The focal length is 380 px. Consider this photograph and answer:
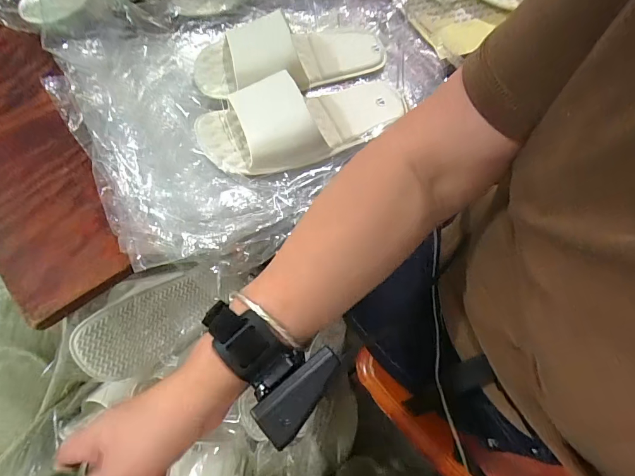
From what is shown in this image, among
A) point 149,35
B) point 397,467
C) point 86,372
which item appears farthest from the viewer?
point 397,467

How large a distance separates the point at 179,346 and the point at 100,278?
0.220 metres

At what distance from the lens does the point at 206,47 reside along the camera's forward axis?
453 mm

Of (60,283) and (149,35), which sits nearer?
(60,283)

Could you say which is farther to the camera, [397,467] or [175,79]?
[397,467]

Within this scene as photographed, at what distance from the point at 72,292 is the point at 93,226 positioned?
6.4cm

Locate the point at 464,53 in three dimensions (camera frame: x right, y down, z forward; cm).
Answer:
(19.4, -24.3, 50.4)

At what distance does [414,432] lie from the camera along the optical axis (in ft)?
1.704

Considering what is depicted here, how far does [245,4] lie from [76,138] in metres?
0.251

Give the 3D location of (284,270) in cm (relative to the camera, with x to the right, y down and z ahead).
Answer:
(-2.3, 2.2, 26.1)

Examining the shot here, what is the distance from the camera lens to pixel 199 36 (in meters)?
0.454

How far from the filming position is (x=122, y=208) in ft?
1.143

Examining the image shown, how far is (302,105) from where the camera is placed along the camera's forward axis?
1.220ft

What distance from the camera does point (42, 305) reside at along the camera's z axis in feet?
1.050

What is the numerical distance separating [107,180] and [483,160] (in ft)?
1.075

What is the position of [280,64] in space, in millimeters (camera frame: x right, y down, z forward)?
(-39, -186, 410)

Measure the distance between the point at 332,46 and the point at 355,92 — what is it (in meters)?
0.076

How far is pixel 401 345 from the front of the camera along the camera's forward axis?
20.76 inches

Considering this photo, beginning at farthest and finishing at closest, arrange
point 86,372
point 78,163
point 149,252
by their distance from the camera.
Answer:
point 86,372, point 78,163, point 149,252

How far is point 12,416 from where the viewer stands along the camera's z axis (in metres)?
0.525

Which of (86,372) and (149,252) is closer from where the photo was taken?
(149,252)

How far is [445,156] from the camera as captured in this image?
259 millimetres

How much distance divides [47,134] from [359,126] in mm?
327
